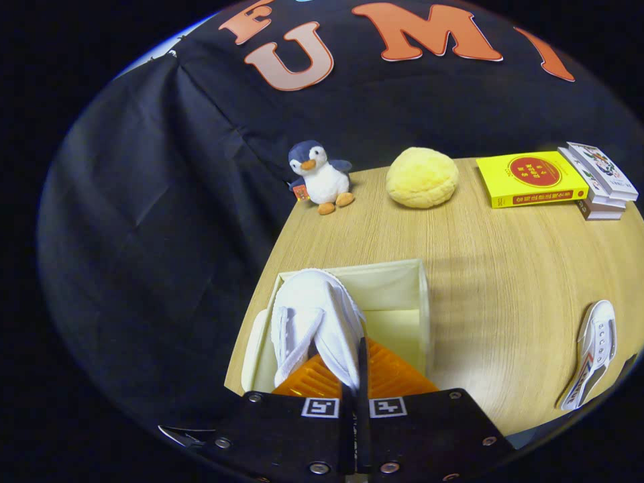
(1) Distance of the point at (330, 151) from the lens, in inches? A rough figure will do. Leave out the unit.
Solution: 30
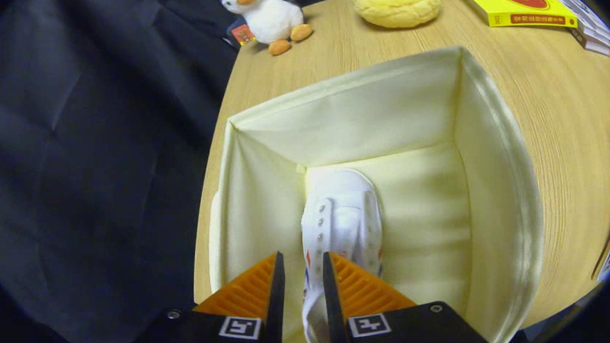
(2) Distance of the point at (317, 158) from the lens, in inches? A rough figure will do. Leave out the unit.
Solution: 10
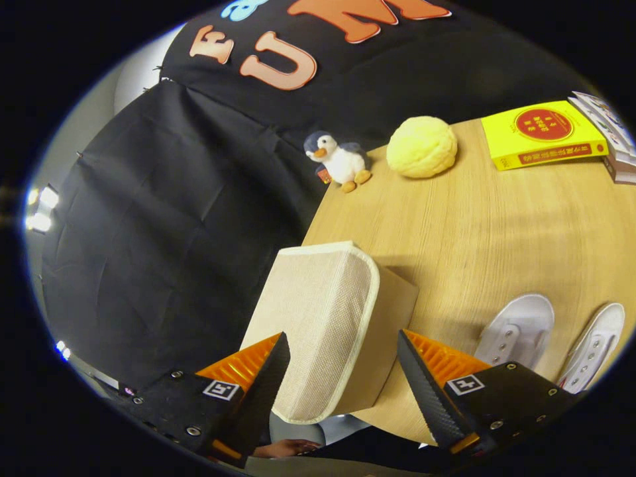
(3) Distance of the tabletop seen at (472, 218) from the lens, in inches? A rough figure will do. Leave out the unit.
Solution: 12
